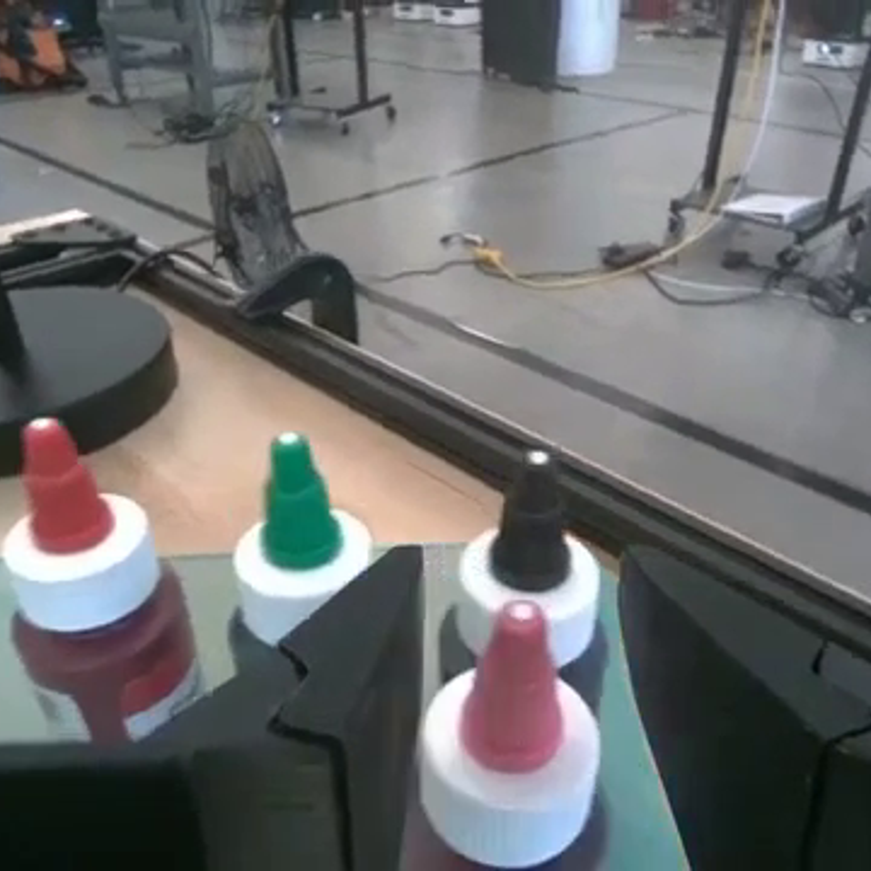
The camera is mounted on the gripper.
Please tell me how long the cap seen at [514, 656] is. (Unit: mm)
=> That's around 24mm.
